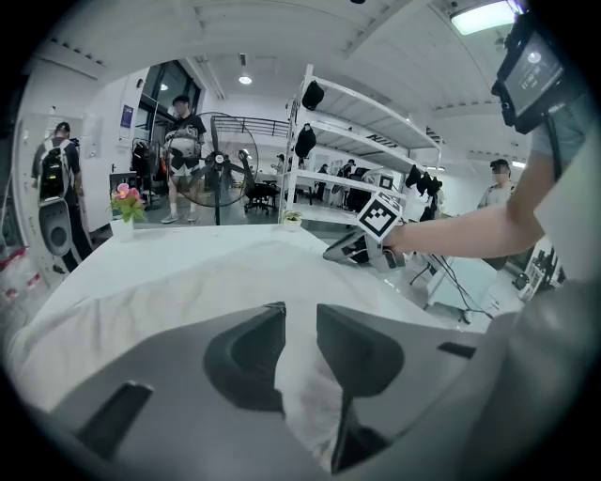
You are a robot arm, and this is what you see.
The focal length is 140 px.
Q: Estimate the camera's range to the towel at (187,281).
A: Close to 20.6 cm.
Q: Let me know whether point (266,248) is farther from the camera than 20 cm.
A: yes
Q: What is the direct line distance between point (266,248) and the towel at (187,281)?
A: About 20.4 cm, straight-line.
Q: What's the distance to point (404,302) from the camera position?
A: Estimated at 22.7 cm.
